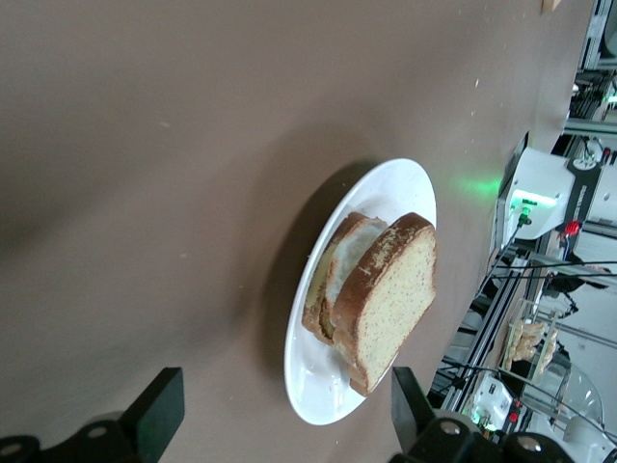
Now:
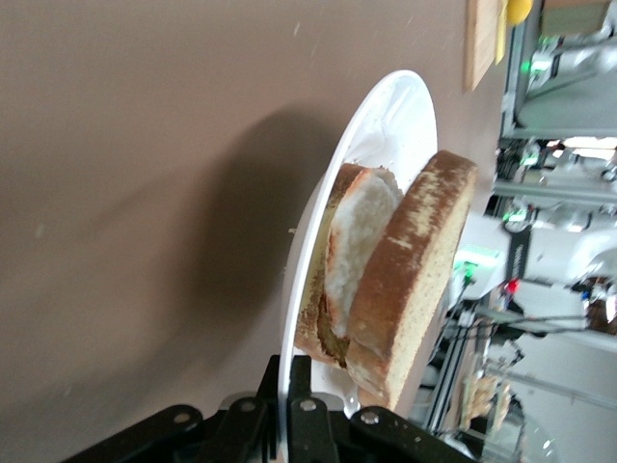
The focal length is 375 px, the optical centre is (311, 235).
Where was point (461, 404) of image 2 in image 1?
[504, 346]
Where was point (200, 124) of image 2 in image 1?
[284, 42]
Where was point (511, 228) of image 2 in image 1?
[578, 166]
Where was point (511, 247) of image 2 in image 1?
[574, 187]
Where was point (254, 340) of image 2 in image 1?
hidden
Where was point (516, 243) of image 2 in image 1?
[579, 184]
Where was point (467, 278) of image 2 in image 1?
[523, 217]
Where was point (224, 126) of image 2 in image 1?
[303, 44]
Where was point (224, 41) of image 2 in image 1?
out of view
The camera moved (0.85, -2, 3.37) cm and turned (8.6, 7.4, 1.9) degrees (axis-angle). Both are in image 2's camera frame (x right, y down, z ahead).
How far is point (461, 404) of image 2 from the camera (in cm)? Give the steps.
Same point in image 1: (504, 346)
Lens distortion: small
With the camera's turn undone = (504, 346) rotated by (-8.6, -7.4, -1.9) degrees = (459, 396)
Disparity in y = 396 - 404 = -8 px, too small to triangulate
Depth ≈ 164.5 cm
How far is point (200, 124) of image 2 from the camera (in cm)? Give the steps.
Same point in image 1: (284, 42)
Lens distortion: small
With the camera's turn undone = (284, 42) rotated by (-8.6, -7.4, -1.9) degrees = (233, 108)
Disparity in x = 233 - 200 = 33 px
Pixels from centre = 233 - 311 = -78 px
Depth = (focal length · move right - pixels from centre · move ahead) / disparity = (375 · 0.85 - (-78) · 3.37) / 33 = (318.75 - (-262.86)) / 33 = 581.61 / 33 = 17.6 cm
